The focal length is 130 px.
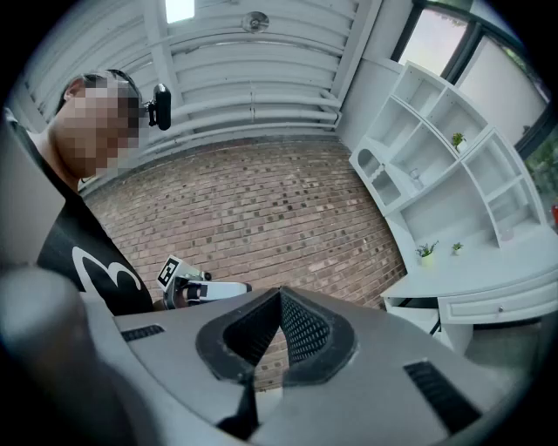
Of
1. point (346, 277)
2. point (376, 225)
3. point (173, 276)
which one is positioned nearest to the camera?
point (173, 276)

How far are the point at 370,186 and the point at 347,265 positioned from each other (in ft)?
2.311

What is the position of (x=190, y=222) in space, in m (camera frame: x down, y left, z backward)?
(0.003, 0.651, -0.860)

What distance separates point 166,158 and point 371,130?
2.032 metres

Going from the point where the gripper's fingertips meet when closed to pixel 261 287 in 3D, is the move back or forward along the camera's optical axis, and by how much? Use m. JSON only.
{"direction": "forward", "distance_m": 0.648}

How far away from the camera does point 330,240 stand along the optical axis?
0.934 metres

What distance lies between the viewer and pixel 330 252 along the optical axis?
2.948 feet

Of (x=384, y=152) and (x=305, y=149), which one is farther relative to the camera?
(x=305, y=149)

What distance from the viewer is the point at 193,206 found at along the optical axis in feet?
2.999

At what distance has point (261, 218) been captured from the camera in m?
0.942

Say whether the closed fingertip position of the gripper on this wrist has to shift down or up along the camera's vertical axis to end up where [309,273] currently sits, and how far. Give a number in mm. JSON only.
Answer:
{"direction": "down", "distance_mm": 287}

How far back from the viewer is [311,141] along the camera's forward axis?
1.425 meters

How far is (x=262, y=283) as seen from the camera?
76.7cm

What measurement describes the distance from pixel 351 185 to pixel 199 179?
1433 mm

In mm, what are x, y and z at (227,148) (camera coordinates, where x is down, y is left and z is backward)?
(-763, 535, -1215)

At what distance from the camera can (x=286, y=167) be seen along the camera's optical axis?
117.7 centimetres

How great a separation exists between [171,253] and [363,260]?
140.3 centimetres

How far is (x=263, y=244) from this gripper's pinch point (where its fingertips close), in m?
0.772

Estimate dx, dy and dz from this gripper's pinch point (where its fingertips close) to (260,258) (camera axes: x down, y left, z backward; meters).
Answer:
(0.180, 0.118, -0.720)

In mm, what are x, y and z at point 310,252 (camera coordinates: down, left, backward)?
(207, -214, -882)

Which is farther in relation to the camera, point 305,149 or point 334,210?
point 305,149

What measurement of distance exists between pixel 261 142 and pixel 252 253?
3.856 ft

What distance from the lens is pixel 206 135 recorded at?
44.41 inches

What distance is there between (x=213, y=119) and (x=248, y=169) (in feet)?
2.107

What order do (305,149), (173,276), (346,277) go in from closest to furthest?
(173,276) → (346,277) → (305,149)

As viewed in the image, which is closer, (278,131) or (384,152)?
(384,152)

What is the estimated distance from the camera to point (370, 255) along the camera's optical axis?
92.2 centimetres
